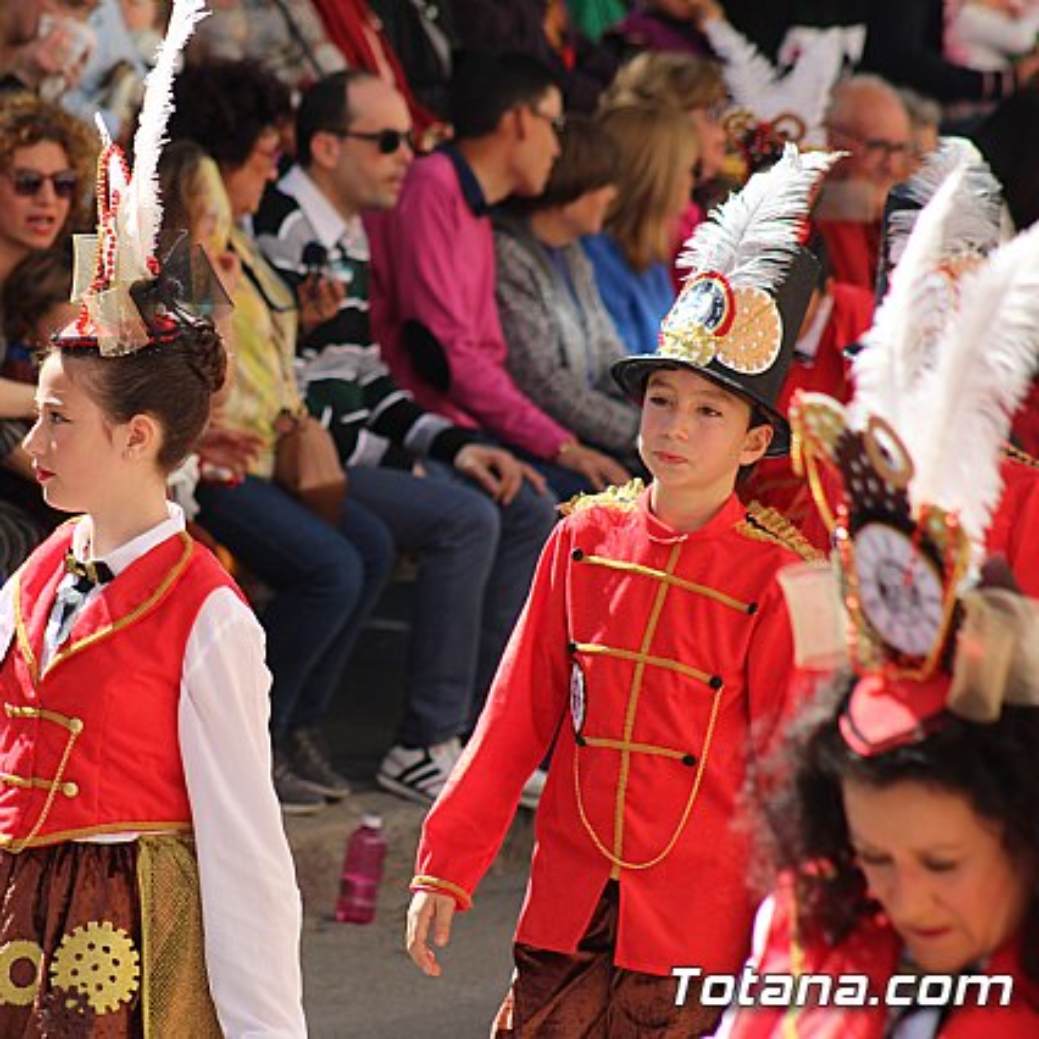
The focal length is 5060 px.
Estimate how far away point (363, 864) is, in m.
13.561
